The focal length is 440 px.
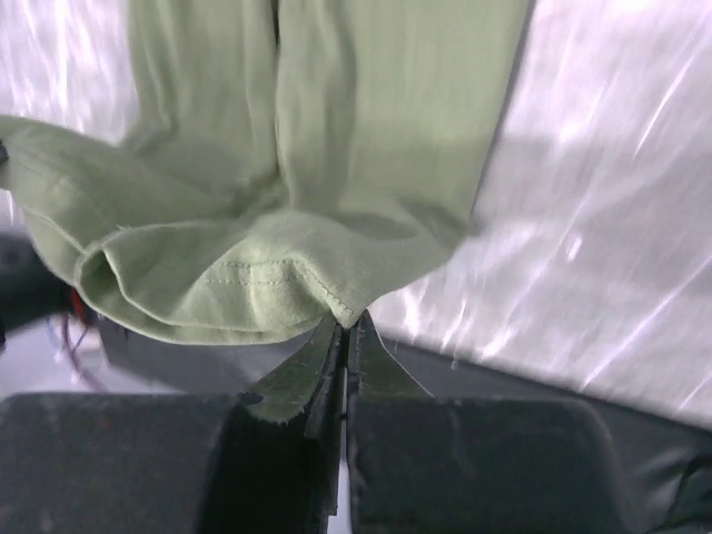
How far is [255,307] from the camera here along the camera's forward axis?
155 mm

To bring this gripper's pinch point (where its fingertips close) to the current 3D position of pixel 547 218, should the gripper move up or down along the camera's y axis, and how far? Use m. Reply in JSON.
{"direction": "up", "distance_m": 0.040}

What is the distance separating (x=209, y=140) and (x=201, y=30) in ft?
0.203

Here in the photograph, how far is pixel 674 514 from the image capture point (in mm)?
217

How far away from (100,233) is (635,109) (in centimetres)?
22.7

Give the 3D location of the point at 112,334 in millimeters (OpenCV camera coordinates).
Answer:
(-238, 66, 409)

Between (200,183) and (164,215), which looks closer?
(164,215)

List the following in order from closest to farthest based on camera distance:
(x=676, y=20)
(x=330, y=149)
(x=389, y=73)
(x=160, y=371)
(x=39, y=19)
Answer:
(x=676, y=20) < (x=389, y=73) < (x=330, y=149) < (x=39, y=19) < (x=160, y=371)

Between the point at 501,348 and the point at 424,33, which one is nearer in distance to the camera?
the point at 424,33

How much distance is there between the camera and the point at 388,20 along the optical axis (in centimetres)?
20.1

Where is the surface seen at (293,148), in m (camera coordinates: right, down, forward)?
(-0.039, -0.063, 0.236)

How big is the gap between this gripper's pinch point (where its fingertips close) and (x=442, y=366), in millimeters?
125

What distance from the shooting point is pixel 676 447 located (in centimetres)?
21.0

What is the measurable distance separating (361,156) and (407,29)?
6.4 cm

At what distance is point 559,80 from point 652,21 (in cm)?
3.6

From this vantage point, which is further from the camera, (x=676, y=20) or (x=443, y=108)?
(x=443, y=108)

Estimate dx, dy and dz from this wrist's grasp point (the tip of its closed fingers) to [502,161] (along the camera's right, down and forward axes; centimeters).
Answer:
(6.9, -6.6, 5.4)

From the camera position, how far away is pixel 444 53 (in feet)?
0.639

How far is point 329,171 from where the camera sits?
9.33 inches

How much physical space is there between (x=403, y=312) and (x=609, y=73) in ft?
0.504

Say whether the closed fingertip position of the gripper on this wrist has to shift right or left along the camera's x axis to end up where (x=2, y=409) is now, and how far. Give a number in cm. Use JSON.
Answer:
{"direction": "left", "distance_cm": 2.3}

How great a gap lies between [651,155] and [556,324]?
8.8cm

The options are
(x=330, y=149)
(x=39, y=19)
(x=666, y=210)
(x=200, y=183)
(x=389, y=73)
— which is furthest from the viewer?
(x=39, y=19)

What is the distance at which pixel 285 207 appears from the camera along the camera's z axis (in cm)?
24.7

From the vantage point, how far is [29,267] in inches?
15.28

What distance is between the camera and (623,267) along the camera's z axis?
0.195 meters

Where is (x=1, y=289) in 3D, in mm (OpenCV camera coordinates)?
(-306, 21, 364)
